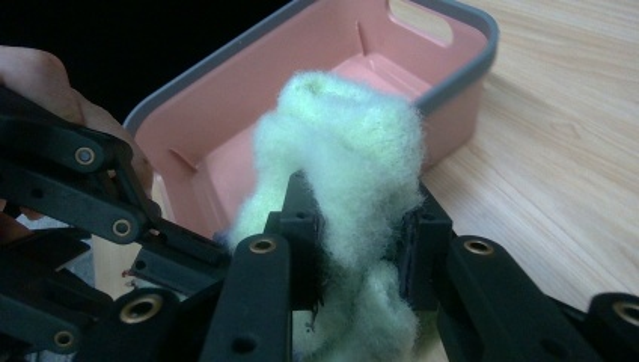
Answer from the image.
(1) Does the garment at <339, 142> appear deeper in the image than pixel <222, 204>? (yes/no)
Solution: No
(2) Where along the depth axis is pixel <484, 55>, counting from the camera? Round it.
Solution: 19 centimeters
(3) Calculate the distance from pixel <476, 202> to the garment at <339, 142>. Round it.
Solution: 19 centimeters
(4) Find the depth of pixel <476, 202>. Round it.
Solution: 24 centimeters
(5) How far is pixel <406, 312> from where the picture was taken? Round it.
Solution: 8 centimeters
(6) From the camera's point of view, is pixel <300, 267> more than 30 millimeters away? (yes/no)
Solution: Yes
